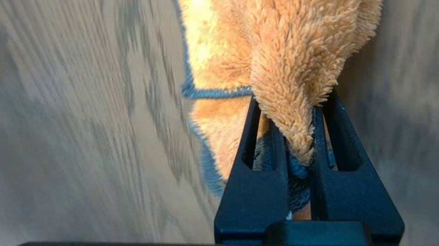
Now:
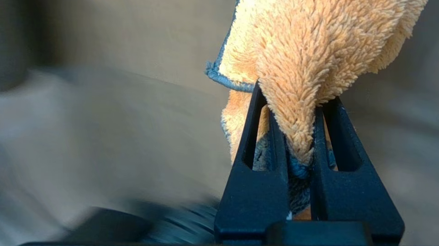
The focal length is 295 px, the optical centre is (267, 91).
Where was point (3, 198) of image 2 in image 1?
out of view
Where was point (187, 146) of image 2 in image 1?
[115, 186]
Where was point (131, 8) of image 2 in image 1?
[29, 26]
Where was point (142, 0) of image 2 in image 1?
[39, 17]
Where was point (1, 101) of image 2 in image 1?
out of view
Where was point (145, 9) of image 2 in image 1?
[45, 28]
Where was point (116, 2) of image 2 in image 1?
[10, 16]
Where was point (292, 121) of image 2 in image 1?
moved
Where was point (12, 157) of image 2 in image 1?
out of view
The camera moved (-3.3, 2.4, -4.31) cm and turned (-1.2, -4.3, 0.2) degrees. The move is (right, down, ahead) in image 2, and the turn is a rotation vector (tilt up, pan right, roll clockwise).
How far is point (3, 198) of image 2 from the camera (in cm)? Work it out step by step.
Same point in image 1: out of view, so can't triangulate
Depth ≈ 111.4 cm
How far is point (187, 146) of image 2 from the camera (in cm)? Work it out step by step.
Same point in image 1: (115, 186)
Lens distortion: small
With the camera's turn undone = (115, 186) rotated by (1.2, 4.3, -0.2) degrees = (143, 177)
Shift in x = 143 − 187 = -44 px
Pixels from centre = 143 − 267 = -124 px
Depth = (focal length × move right − pixels from centre × move ahead) / shift = (295 × (-3.3) − (-124) × (-4.31)) / (-44) = (-973.5 − 534.44) / (-44) = -1507.94 / (-44) = 34.3 cm
